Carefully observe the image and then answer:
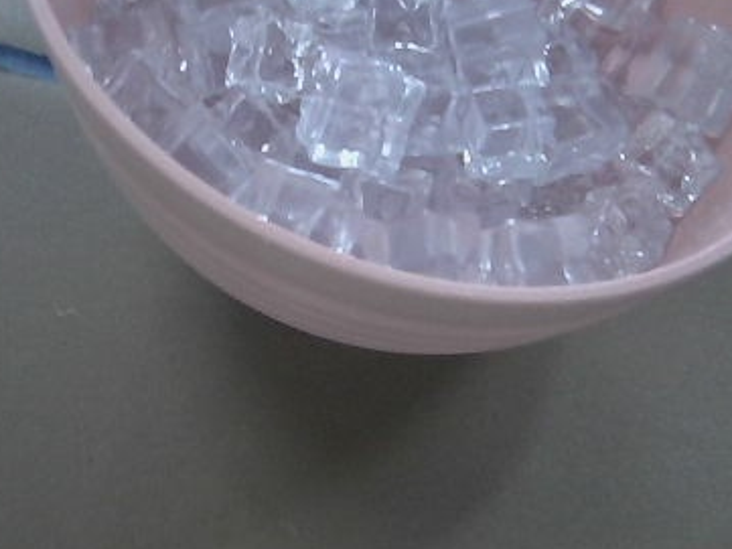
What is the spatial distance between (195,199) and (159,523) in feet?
0.34

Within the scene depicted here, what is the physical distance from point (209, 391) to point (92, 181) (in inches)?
3.01

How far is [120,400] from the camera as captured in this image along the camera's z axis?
254 mm

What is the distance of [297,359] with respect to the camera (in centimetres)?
27.1

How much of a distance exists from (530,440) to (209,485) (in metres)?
0.09

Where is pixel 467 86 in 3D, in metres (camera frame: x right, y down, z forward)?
(0.028, -0.051, 0.259)

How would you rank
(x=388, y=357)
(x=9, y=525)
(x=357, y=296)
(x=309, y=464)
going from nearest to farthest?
(x=357, y=296) < (x=9, y=525) < (x=309, y=464) < (x=388, y=357)

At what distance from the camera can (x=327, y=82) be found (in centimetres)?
23.9

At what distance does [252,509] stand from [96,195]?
4.16 inches

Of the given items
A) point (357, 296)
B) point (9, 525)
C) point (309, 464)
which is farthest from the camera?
point (309, 464)

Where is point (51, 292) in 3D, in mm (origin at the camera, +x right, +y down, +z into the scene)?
(-89, 5, 264)

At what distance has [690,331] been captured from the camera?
308mm

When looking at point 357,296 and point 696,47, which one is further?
point 696,47

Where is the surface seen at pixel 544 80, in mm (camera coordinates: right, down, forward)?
(50, -55, 268)

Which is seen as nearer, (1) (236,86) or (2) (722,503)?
(1) (236,86)

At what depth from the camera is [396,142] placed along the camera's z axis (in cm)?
23.6

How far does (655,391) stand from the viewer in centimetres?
29.4

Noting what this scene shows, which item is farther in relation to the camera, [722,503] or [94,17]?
[722,503]

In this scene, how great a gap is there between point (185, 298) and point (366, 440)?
0.217 ft

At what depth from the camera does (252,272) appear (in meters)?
0.20

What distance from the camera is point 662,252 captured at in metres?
0.24

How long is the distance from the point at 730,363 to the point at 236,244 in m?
0.19

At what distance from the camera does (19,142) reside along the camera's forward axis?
0.28 metres
